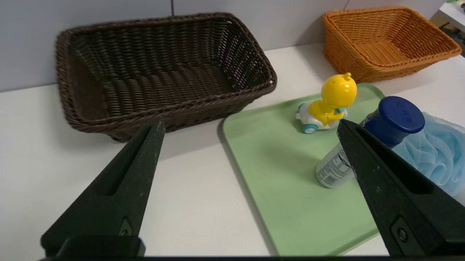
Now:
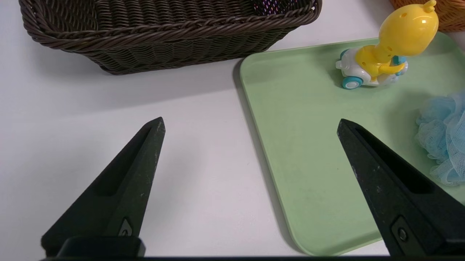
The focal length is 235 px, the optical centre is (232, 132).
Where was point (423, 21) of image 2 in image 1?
[346, 85]
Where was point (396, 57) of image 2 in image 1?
[336, 108]
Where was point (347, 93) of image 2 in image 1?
[308, 136]
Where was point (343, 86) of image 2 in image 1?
[304, 132]
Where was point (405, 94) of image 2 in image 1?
hidden
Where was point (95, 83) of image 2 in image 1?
[107, 151]
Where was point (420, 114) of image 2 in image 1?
hidden
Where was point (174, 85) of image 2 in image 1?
[172, 146]
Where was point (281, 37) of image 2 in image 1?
[251, 102]
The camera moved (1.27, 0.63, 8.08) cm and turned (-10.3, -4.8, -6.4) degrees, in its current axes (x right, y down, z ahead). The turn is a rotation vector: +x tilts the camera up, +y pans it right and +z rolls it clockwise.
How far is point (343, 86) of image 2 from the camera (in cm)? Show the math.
Same point in image 1: (304, 132)
Lens distortion: small
With the camera's turn undone = (304, 132) rotated by (10.3, 4.8, 6.4) degrees = (329, 98)
Disparity in x = 329 - 343 = -14 px
Pixels from centre = 329 - 232 = 97 px
Depth = (focal length · move right - pixels from centre · move ahead) / disparity = (235 · 1.27 - 97 · 8.08) / (-14) = (298.45 - 783.76) / (-14) = -485.31 / (-14) = 34.7 cm
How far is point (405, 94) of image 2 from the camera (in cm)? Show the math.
Same point in image 1: hidden, so can't triangulate
Depth ≈ 35.2 cm
